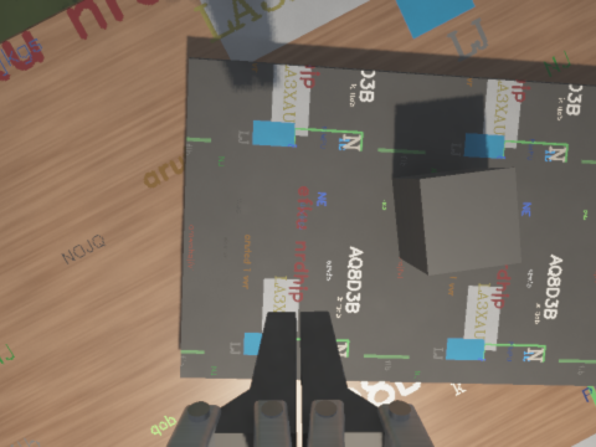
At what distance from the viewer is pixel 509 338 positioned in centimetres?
25.9

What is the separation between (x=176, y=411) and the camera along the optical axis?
0.872 ft

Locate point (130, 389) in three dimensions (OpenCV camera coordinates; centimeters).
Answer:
(-9.6, 9.5, 26.2)

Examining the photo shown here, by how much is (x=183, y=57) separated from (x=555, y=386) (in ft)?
0.95

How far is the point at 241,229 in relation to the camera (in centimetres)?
24.1

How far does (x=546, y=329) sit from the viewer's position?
0.855 ft

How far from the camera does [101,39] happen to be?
0.24 m

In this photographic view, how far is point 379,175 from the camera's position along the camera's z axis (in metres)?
0.24

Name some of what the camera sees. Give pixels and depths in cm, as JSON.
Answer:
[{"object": "book", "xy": [334, 229], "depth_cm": 24.5}]

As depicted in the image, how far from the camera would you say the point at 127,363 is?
0.26 metres

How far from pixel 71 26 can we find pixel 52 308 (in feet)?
0.50

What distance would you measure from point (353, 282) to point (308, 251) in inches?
1.17

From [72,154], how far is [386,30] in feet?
0.60

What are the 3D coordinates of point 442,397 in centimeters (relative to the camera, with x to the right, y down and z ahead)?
(8.7, 10.5, 27.8)

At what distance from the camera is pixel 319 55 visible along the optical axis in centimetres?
25.1
